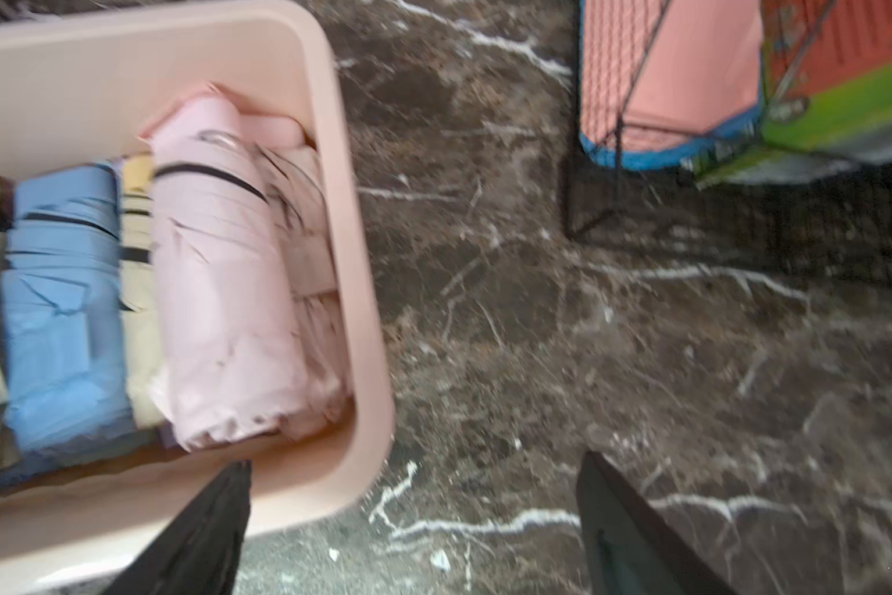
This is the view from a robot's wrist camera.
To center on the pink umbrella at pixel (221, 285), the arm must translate left.
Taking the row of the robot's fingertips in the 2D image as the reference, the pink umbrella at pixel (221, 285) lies above it.
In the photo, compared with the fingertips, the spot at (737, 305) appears higher.
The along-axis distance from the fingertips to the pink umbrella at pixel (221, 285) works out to 3 inches.
